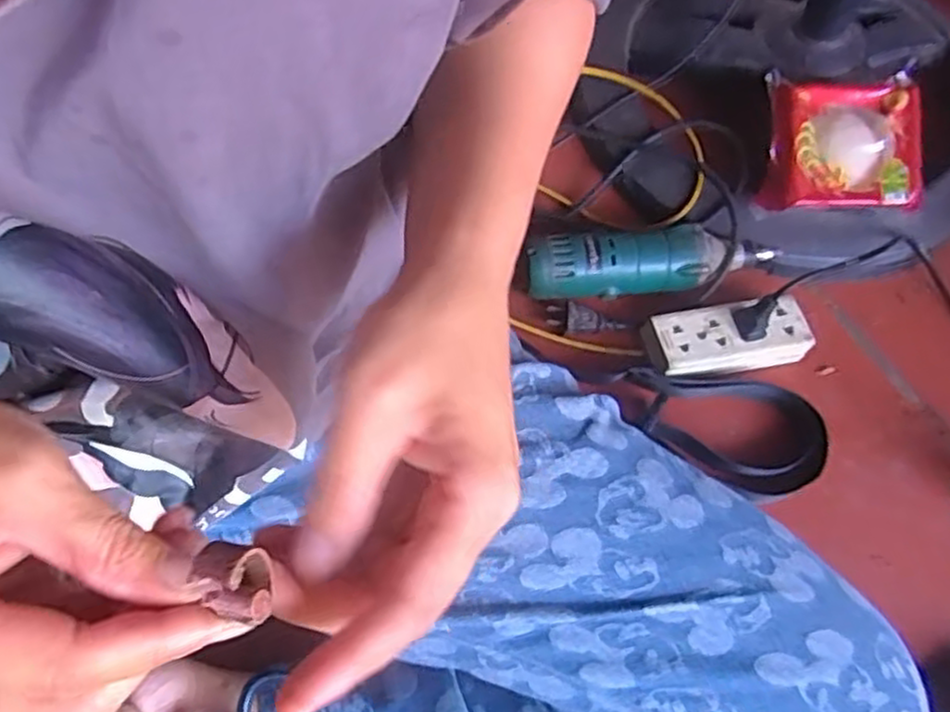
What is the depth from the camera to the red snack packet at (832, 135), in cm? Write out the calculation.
Edge pixels: (769, 145), (923, 145)
True span across the view ≈ 12.2 cm
Span in pixels = 923 - 769 = 154 px
Focal length ≈ 730 px
Depth = focal length × true span / span in pixels = 730 × 12.2 / 154 = 57.8 cm
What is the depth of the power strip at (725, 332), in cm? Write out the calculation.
Edge pixels: (646, 352), (809, 324)
True span across the view ≈ 13.3 cm
Span in pixels = √((809 - 646)² + (352 - 324)²) = 165 px
Depth = focal length × true span / span in pixels = 730 × 13.3 / 165 = 58.8 cm
